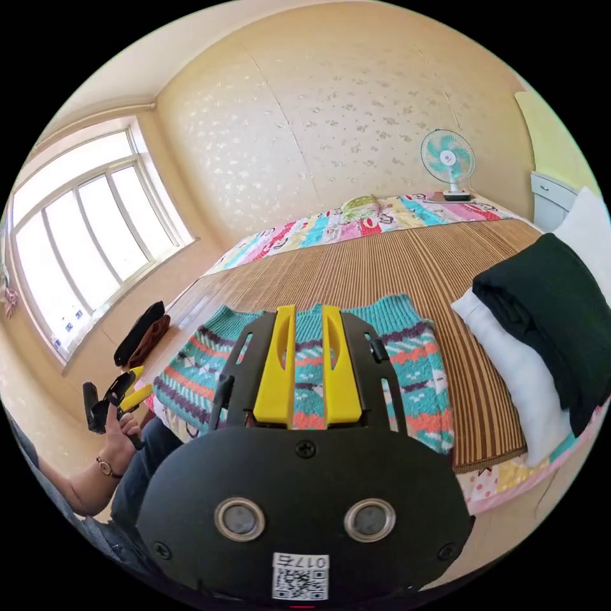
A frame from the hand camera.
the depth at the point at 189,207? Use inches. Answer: I'd estimate 61.3 inches.
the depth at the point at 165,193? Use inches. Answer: I'd estimate 51.1 inches.
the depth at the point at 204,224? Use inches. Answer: I'd estimate 67.6 inches.
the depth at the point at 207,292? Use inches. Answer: I'd estimate 35.5 inches.
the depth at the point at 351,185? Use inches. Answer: I'd estimate 47.2 inches.
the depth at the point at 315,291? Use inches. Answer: I'd estimate 20.7 inches.
